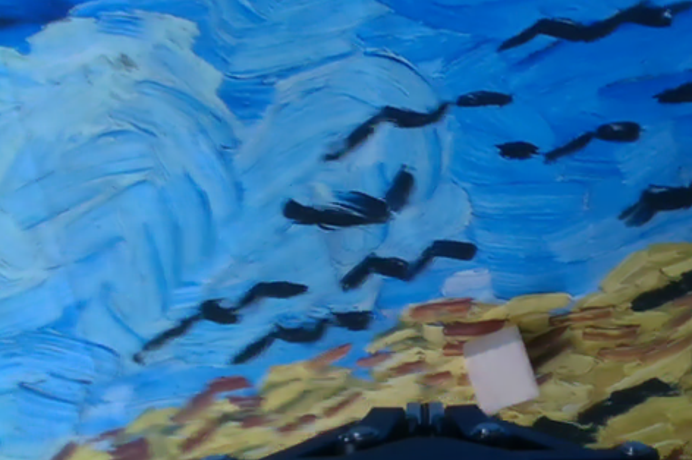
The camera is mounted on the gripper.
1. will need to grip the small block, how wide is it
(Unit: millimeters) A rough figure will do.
Around 30 millimeters, I'd say.
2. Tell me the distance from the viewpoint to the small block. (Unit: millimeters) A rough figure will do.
The depth is 320 millimeters.
